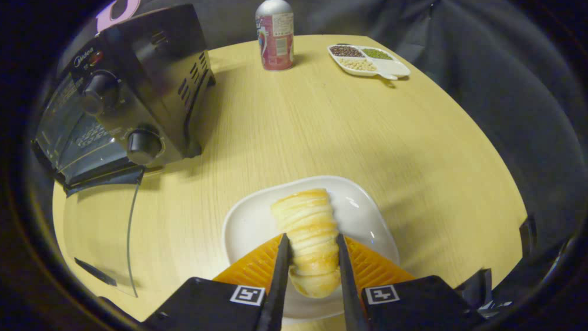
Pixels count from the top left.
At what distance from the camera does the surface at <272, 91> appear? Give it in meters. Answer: approximately 0.27 m
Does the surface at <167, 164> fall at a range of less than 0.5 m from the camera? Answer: yes
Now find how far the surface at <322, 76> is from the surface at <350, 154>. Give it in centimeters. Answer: approximately 18 cm
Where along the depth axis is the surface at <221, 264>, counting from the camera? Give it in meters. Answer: approximately 0.15 m
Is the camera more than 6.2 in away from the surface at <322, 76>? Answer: yes
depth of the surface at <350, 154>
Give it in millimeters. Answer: approximately 202 mm
